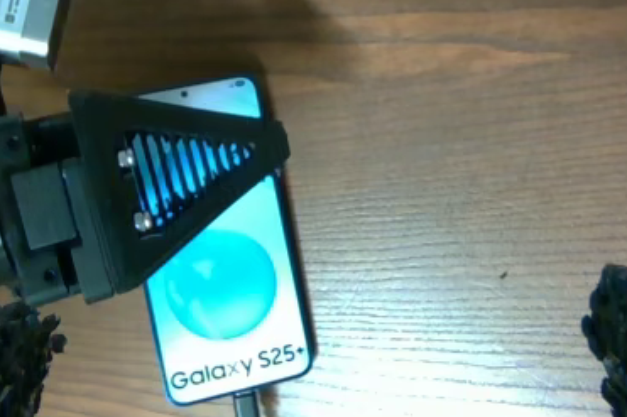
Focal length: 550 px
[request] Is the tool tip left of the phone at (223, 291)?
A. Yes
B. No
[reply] B
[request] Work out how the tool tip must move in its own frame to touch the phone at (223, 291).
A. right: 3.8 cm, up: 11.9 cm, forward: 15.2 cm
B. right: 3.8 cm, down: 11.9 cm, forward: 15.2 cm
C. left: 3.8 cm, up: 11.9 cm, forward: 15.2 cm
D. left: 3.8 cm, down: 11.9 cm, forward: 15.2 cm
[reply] D
